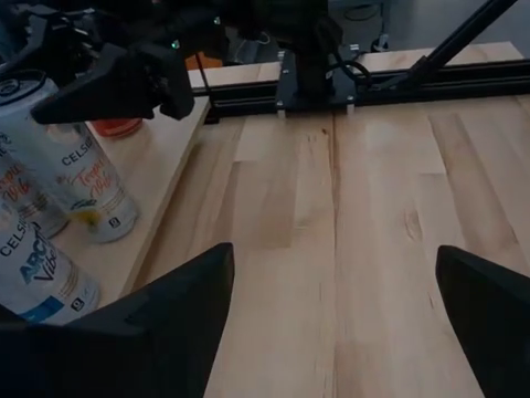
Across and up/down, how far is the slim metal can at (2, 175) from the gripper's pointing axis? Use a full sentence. The sideways and vertical offset from the gripper's axis to the slim metal can at (2, 175) is 28.6 cm left and 2.9 cm down.
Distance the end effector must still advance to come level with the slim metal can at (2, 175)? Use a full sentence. The forward offset of the slim metal can at (2, 175) from the gripper's fingertips along the gripper's pointing direction is 20.6 cm.
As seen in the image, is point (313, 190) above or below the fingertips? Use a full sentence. Point (313, 190) appears above the fingertips in the image.
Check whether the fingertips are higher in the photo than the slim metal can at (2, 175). No.
